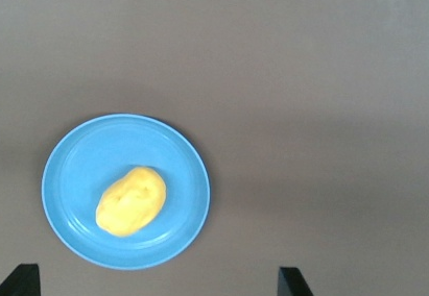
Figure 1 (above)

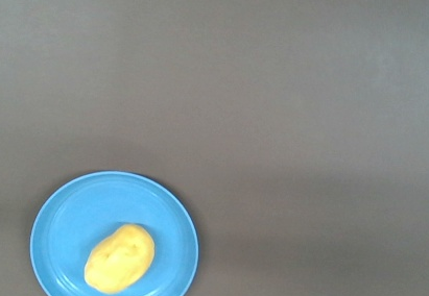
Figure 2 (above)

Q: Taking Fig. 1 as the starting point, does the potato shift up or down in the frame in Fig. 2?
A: down
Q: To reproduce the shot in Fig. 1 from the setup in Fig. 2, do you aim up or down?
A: down
